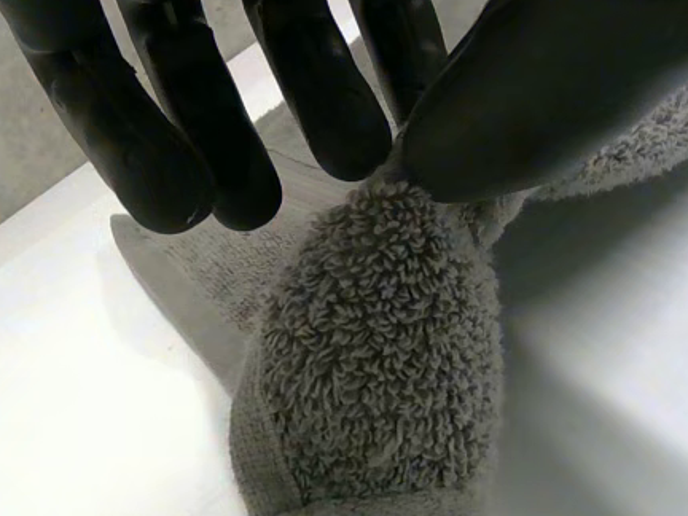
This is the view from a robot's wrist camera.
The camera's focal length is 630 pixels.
viewer distance to the spot at pixel 161,484	235 millimeters
more remote of the spot at pixel 244,59 and the spot at pixel 684,301	the spot at pixel 244,59
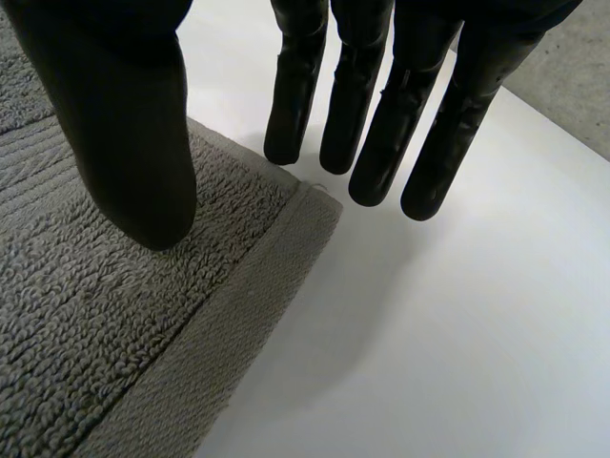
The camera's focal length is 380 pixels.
viewer distance to the spot at pixel 606,103	426 millimeters
more remote of the spot at pixel 539,57 and the spot at pixel 583,166	the spot at pixel 539,57
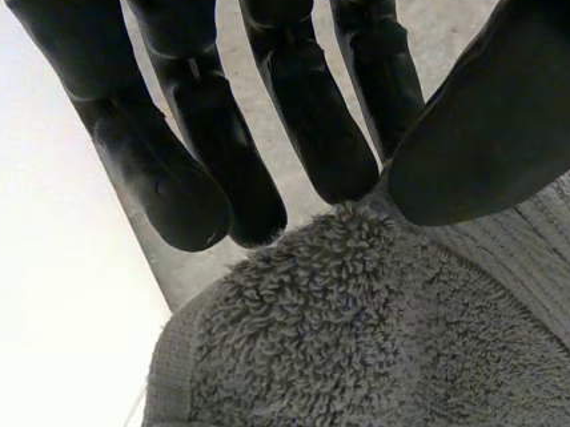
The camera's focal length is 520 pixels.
viewer distance to the spot at pixel 91,306	462 millimeters
more remote of the spot at pixel 57,402 and the spot at pixel 116,331	the spot at pixel 116,331
